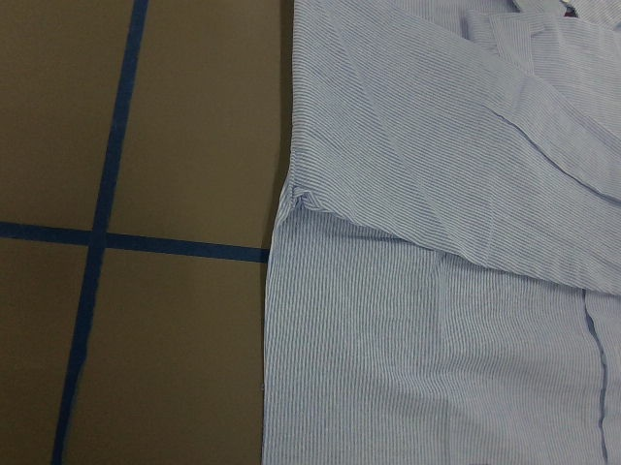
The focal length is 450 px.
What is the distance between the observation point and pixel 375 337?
12.35 inches

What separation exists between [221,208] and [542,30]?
349 mm

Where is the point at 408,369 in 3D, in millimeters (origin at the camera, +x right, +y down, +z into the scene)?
(69, 96, 321)

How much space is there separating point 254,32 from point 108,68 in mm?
113

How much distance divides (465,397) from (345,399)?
0.288 ft

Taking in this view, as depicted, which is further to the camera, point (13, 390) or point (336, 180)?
point (336, 180)

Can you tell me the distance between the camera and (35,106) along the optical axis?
30.1cm

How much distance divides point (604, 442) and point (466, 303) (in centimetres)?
14.8

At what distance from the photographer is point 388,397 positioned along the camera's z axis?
0.313 metres

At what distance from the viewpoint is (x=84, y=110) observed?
1.010 feet

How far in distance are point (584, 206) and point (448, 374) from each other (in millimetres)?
199

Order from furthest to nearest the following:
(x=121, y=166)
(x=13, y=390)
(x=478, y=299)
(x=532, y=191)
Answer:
(x=532, y=191) → (x=478, y=299) → (x=121, y=166) → (x=13, y=390)

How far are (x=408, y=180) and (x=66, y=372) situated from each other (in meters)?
0.263

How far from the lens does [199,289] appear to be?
30.1cm

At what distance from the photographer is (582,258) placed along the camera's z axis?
376 mm

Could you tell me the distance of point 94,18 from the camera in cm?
32.5

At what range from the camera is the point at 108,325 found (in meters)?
0.281

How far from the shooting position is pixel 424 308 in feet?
1.093

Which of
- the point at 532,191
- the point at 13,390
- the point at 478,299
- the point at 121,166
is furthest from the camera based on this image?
the point at 532,191

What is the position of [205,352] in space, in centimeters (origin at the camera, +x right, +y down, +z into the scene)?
(-6.9, 7.6, 29.3)

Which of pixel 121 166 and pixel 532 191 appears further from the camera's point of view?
pixel 532 191

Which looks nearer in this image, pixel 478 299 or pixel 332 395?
pixel 332 395

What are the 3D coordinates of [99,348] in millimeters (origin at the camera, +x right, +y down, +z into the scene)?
(-130, 69, 277)
